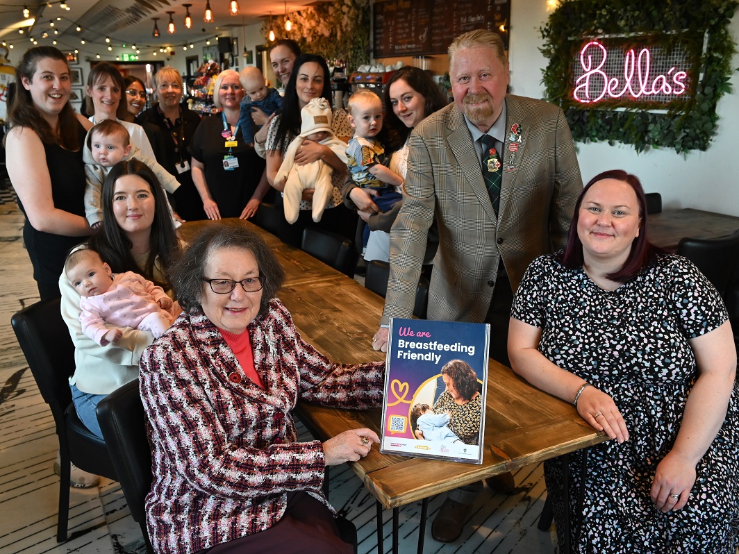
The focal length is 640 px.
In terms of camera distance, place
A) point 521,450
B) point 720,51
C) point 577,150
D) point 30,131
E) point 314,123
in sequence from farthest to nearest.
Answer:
point 577,150, point 720,51, point 314,123, point 30,131, point 521,450

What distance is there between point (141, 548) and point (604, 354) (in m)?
1.92

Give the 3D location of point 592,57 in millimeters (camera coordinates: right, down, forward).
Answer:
(1936, -1907, 5542)

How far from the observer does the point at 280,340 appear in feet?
6.24

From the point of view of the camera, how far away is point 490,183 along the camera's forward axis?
235 centimetres

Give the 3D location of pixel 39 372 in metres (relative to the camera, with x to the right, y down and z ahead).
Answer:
(-1.21, 0.35, 2.31)

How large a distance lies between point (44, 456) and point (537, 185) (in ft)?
8.87

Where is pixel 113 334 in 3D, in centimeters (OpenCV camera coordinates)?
(-84, 19, 208)

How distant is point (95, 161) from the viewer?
3039 millimetres

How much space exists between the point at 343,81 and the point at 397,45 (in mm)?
2003

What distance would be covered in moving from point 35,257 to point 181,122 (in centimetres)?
251

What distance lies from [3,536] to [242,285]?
5.84 feet

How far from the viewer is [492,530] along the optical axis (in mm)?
2576

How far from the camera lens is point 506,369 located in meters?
2.05

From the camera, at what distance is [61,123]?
2.99 meters

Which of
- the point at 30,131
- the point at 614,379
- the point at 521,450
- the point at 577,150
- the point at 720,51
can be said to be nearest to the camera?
the point at 521,450

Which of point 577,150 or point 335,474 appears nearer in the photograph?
point 335,474

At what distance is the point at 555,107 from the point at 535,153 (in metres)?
0.24

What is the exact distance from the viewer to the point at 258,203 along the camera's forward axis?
15.0ft

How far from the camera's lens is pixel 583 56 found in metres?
5.63

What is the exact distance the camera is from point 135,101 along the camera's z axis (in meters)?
5.62

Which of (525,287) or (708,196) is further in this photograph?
(708,196)
